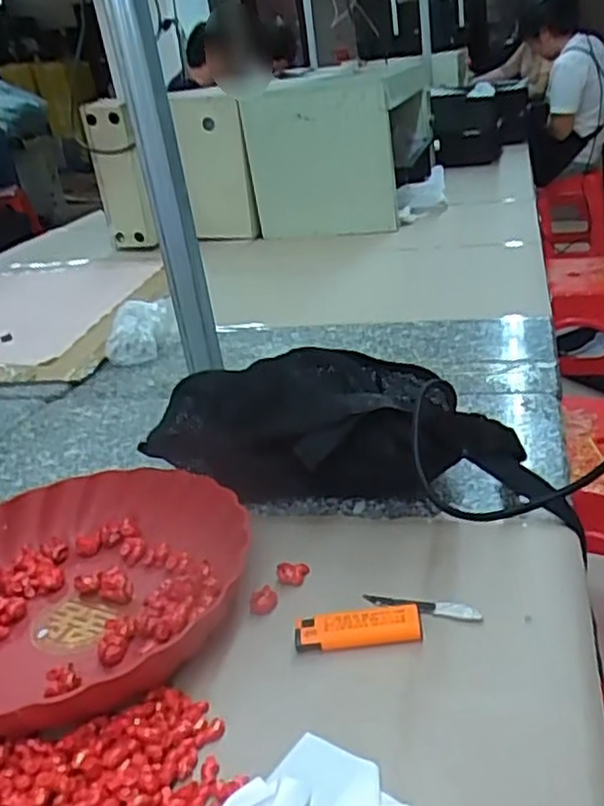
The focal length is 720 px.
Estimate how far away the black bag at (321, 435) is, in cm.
59.3
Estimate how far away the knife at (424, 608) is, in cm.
48.4
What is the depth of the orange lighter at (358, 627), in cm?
46.5
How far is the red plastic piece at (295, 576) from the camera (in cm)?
52.5
